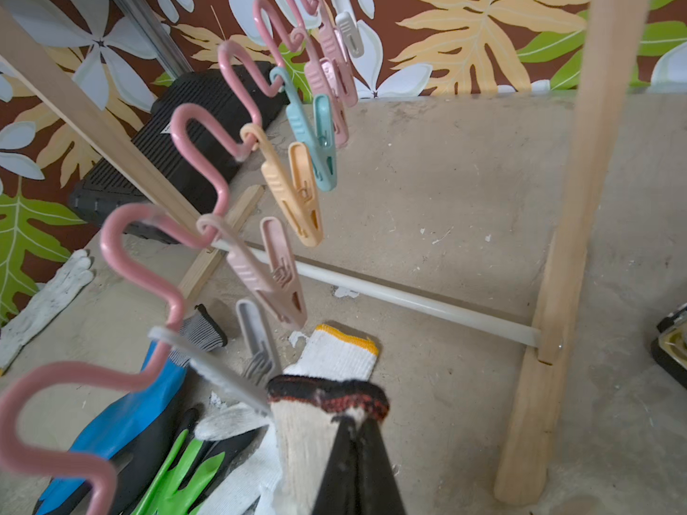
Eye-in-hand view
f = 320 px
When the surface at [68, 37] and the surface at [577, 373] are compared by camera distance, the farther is the surface at [68, 37].
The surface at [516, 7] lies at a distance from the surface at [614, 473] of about 46.4 centimetres.
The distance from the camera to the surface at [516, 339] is 25.5 centimetres.
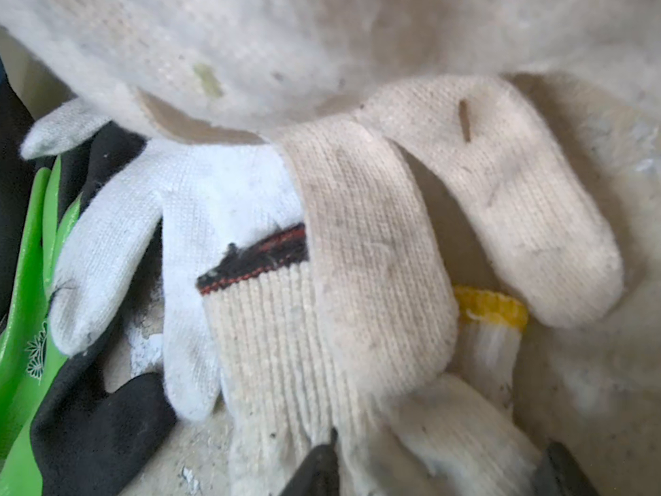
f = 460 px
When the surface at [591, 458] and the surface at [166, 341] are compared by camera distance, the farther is the surface at [166, 341].
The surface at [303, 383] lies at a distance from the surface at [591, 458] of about 7.1 centimetres.
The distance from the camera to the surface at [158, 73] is 8.9 centimetres.
